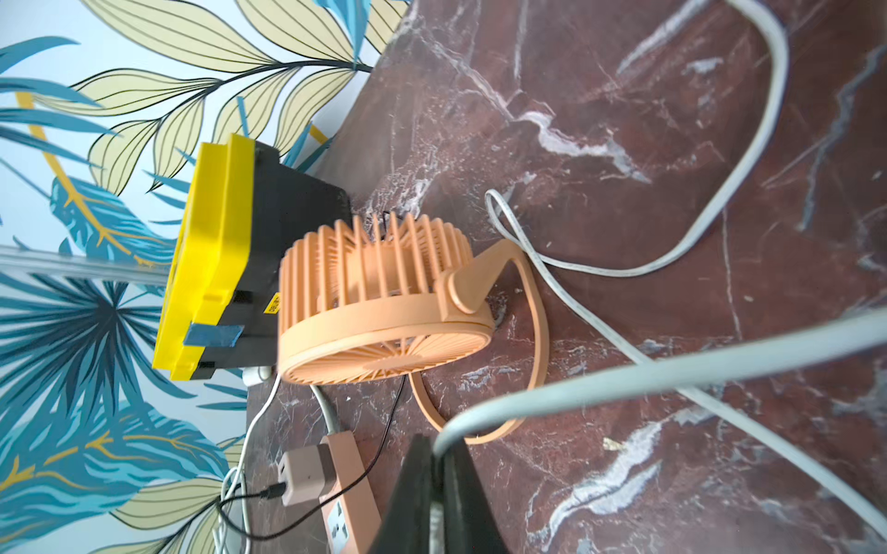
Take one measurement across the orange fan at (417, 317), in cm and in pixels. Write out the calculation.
Real span ≈ 16.7 cm
Endpoints: (279, 275), (547, 358)
Span in the image = √((547 − 279)² + (358 − 275)²) = 281 px
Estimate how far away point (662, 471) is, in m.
0.152
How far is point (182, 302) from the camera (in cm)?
35.0
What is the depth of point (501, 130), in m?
0.263
